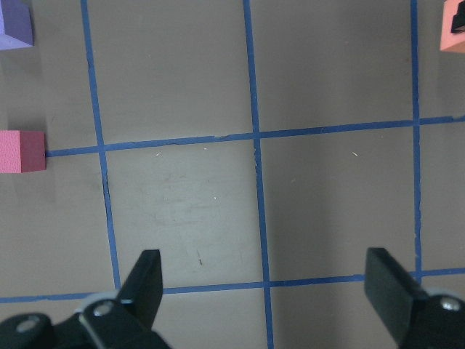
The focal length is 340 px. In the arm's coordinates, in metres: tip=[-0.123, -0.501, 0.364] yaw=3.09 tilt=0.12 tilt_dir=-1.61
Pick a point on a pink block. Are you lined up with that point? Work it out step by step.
Pink block: at (22, 147)
Spot straight below the gripper: (252, 177)
Offset right in the image ≈ -0.319 m
Offset up in the image ≈ 0.052 m
Image right, in the arm's axes = (cos(yaw), sin(yaw)) = (cos(3.09), sin(3.09)) = (-0.999, 0.052)
Image up, in the arm's axes = (-sin(yaw), cos(yaw)) = (-0.052, -0.999)
Move = offset right × image right + offset up × image up = -0.319 × (-0.999, 0.052) + 0.052 × (-0.052, -0.999) = (0.316, -0.069) m
Goal = tip + move = (-0.123, -0.501) + (0.316, -0.069) = (0.193, -0.570) m
Distance to move = √(0.316² + (-0.069)²) = 0.323 m
Lined up (within 0.02 m)? 0.323 ≥ 0.02, so no
